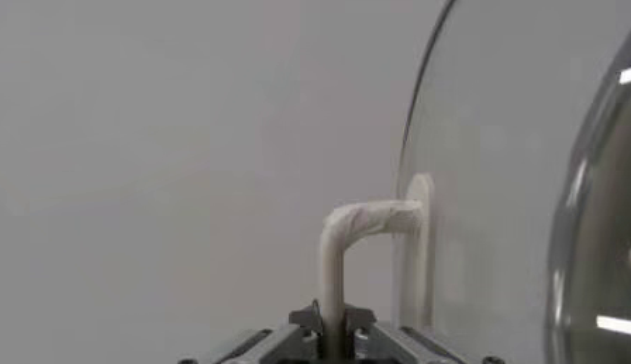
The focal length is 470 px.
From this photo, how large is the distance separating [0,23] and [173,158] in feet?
0.850

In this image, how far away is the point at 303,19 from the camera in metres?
0.544

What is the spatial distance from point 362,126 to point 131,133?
0.857 ft

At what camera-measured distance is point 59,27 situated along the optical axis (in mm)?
540

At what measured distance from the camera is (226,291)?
499 mm

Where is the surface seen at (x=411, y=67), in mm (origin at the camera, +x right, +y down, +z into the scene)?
(108, -128, 534)

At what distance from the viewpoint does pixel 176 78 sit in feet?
1.751

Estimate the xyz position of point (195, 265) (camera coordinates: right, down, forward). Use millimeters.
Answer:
(-133, 92, 502)

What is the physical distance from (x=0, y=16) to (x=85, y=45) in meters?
0.103

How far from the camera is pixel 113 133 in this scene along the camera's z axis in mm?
525

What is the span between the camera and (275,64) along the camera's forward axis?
0.536 meters

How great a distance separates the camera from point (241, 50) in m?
0.538

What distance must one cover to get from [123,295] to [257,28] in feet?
1.097

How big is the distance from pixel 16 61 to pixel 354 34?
389mm

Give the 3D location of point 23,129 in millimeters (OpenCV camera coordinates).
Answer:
(-333, -60, 520)

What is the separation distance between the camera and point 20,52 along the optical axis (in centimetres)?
53.1

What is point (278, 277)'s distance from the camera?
50.2 cm

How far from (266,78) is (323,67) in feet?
0.213
